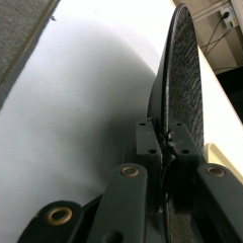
Euclidean distance the surface at (x=191, y=191) to the surface at (x=219, y=15): 1.613m
the surface at (x=62, y=87) distance from the surface at (x=66, y=91): 0.004m
the surface at (x=156, y=135) vs the surface at (x=219, y=15) farther: the surface at (x=219, y=15)
point-to-point distance the surface at (x=156, y=135)–the surface at (x=35, y=137): 0.066m
the surface at (x=152, y=77) camera distance: 0.251m
the surface at (x=35, y=137) depth estimate: 0.123m
camera-to-surface at (x=66, y=91) distance: 0.148m
